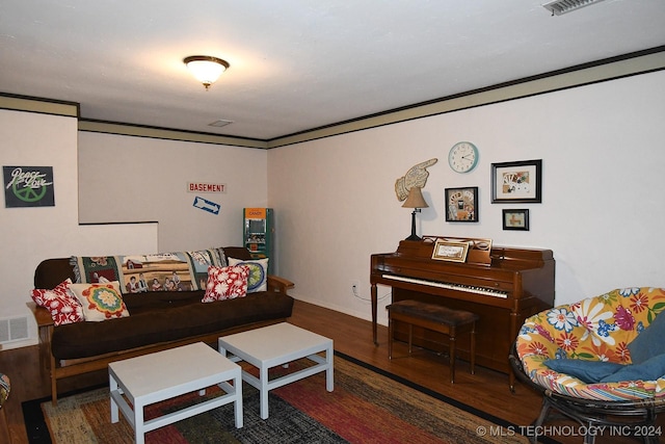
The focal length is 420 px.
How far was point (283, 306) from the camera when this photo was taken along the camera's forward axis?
3.79 m

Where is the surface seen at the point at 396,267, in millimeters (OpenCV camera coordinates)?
(571, 408, 3783)

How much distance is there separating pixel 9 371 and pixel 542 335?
12.9 ft

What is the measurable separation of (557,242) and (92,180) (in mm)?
4908

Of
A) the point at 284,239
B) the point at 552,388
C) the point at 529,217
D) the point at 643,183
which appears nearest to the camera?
the point at 552,388

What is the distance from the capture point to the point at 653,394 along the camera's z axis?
1.81 metres

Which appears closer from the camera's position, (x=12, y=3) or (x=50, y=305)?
(x=12, y=3)

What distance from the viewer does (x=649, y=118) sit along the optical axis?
2828 millimetres

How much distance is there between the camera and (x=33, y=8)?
7.23 ft

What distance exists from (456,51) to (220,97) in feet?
7.28

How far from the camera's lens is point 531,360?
225 cm

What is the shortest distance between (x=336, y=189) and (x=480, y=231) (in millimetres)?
1995

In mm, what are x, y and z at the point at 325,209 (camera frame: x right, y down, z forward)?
(-86, -160, 5422)

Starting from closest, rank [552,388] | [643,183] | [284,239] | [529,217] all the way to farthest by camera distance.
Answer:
1. [552,388]
2. [643,183]
3. [529,217]
4. [284,239]

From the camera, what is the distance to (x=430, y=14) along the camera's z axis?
2.27 meters

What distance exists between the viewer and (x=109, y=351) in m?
2.93

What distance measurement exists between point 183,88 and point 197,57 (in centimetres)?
89

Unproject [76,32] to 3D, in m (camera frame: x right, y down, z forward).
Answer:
(-1.52, -1.12, 2.51)

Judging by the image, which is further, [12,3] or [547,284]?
[547,284]

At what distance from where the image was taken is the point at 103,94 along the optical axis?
153 inches

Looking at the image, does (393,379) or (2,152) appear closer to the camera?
(393,379)

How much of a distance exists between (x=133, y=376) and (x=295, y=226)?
3.73 m

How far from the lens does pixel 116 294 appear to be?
3271 millimetres
